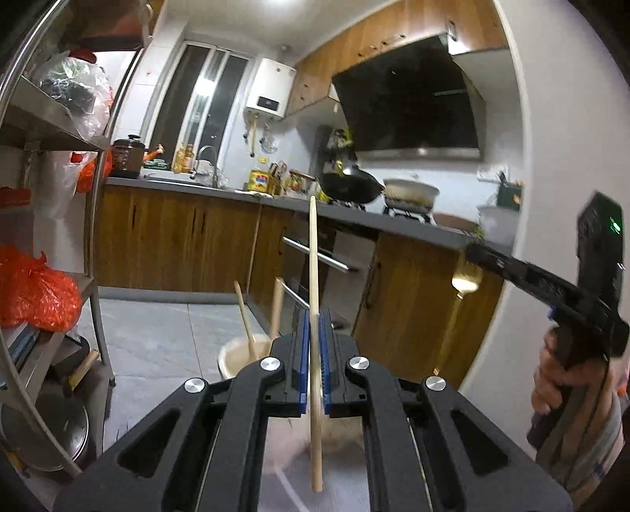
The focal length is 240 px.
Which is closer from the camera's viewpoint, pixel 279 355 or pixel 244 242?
pixel 279 355

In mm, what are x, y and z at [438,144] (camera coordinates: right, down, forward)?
(643, -578, 1008)

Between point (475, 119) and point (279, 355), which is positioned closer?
point (279, 355)

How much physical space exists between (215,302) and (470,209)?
1655mm

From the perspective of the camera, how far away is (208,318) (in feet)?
4.616

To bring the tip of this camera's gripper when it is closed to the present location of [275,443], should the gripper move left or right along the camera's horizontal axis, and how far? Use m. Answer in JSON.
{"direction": "left", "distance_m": 0.028}

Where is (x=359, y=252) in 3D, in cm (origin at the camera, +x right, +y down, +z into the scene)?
(15.7, -2.0, 78.2)

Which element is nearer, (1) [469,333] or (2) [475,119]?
(1) [469,333]

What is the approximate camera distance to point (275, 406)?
0.211ft

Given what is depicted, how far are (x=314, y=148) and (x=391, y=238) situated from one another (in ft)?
5.257

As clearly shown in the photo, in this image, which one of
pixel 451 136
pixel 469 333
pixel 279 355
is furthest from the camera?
pixel 451 136

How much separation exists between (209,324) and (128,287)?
0.624 meters

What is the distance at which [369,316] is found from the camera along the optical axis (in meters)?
0.722

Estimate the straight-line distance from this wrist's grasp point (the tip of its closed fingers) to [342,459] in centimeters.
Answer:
21.7

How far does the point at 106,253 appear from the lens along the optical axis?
111.8 centimetres

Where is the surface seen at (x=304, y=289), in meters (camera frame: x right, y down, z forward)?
(-0.028, 0.136, 1.054)

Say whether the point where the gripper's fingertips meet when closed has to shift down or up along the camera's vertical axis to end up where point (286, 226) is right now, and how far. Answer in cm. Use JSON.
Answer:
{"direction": "up", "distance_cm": 20.0}

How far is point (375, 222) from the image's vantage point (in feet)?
2.287

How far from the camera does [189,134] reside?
1760mm

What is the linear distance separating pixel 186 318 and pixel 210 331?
0.194m

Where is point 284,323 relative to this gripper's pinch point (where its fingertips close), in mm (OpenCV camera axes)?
(-140, 296, 1075)

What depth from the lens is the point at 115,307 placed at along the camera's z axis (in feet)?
3.737

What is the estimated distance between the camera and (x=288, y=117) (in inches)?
72.95

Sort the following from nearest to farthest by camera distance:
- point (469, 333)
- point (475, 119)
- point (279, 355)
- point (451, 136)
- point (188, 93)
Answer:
1. point (279, 355)
2. point (469, 333)
3. point (475, 119)
4. point (451, 136)
5. point (188, 93)

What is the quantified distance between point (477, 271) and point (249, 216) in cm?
153.1

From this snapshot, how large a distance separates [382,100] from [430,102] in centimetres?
31.3

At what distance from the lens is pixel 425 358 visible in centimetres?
53.5
